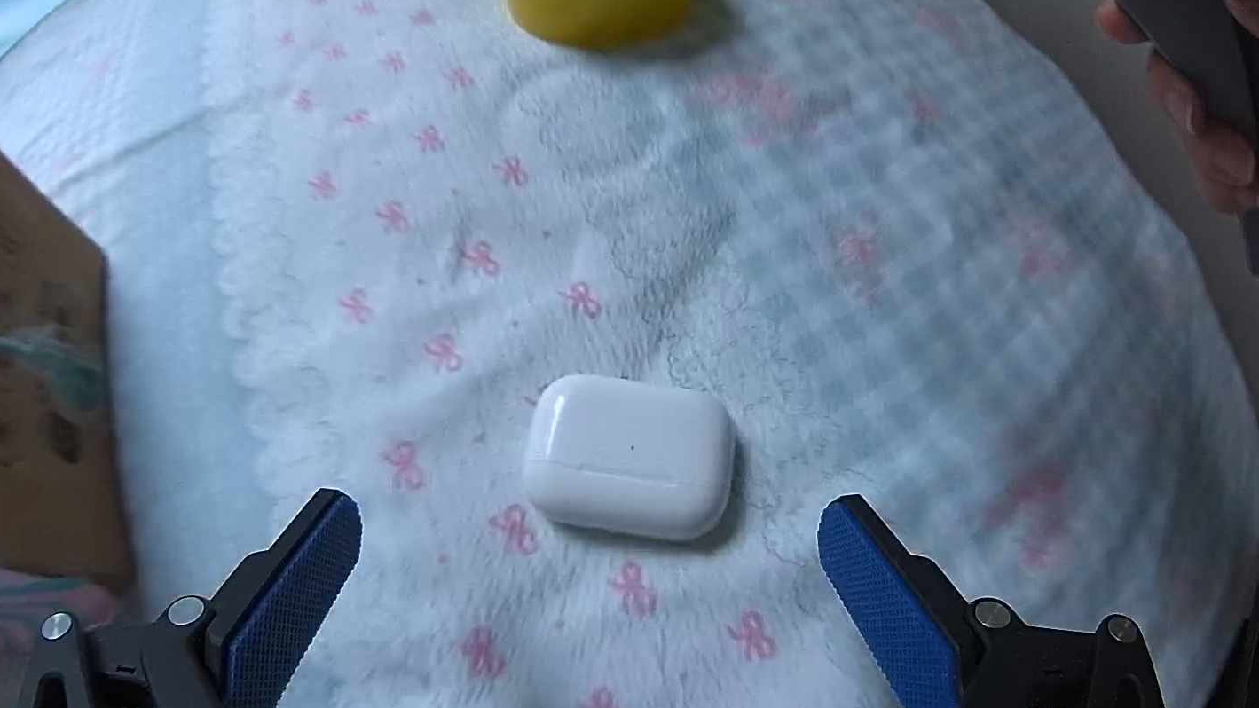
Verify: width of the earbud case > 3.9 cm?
yes

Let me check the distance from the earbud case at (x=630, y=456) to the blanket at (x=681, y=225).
about 8.2 cm

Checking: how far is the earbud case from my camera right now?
about 13.7 cm

